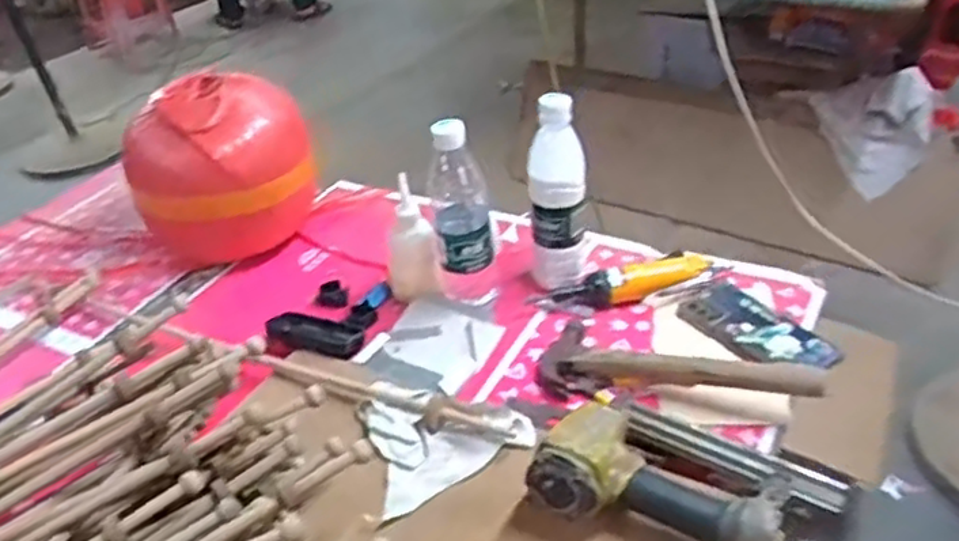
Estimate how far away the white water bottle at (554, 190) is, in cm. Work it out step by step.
Endpoints: (555, 91), (558, 288)
Actual size ≈ 21.8 cm
Size in pixels = √((558 - 555)² + (288 - 91)²) = 197 px
Focal length ≈ 840 px
Distance = focal length × actual size / size in pixels = 840 × 21.8 / 197 = 93.0 cm
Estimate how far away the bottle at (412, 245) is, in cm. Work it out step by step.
Endpoints: (403, 172), (411, 301)
Actual size ≈ 15.0 cm
Size in pixels = √((411 - 403)² + (301 - 172)²) = 129 px
Distance = focal length × actual size / size in pixels = 840 × 15.0 / 129 = 97.7 cm
